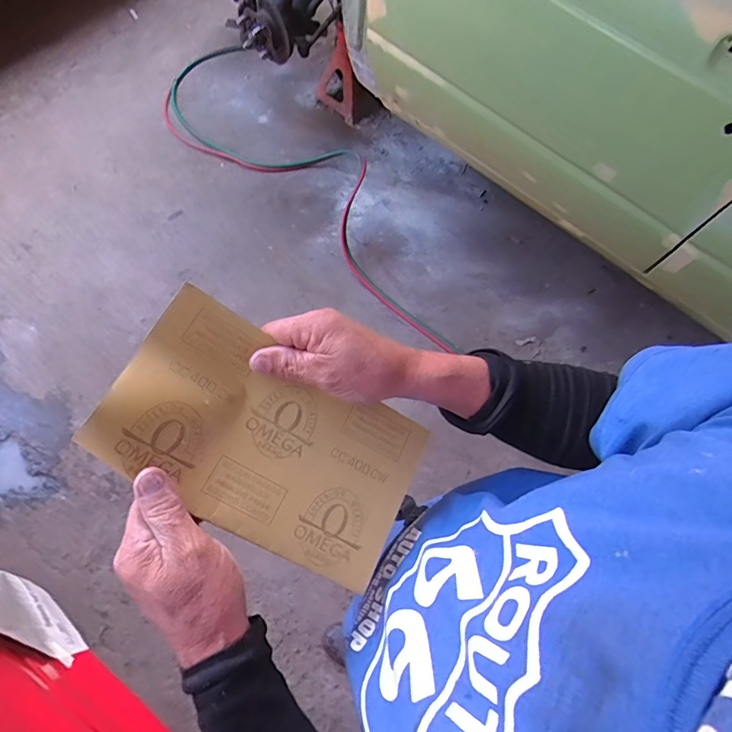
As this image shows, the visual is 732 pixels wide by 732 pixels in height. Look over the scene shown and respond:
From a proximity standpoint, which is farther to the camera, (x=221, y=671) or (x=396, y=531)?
(x=396, y=531)

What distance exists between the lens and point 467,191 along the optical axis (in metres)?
1.886

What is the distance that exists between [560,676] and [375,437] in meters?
0.215

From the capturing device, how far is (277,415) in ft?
1.148

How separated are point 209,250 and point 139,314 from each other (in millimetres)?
347

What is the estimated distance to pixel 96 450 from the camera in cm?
28.7

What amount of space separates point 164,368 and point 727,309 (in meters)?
1.397

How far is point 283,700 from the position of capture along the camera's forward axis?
0.303 m

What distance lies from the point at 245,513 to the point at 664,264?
1249 millimetres

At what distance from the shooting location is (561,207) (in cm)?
125.1

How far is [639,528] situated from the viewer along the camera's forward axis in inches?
8.01

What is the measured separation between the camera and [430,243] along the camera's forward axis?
1794mm

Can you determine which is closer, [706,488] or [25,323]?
[706,488]

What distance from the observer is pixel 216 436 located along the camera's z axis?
328mm

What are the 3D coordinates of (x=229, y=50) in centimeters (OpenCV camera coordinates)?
(-67.9, -156.5, 226.1)

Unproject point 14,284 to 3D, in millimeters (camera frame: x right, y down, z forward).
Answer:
(-1281, -298, 1659)

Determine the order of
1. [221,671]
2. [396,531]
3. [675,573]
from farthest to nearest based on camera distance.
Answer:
[396,531] → [221,671] → [675,573]

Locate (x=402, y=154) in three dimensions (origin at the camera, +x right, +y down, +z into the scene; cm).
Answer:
(16.2, -92.5, 199.2)

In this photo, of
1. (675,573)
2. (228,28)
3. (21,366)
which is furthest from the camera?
(228,28)

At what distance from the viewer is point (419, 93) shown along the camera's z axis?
124.6cm

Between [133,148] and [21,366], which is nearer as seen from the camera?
[21,366]

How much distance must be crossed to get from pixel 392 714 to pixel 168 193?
2010 millimetres

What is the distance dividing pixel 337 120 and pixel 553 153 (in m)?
1.266
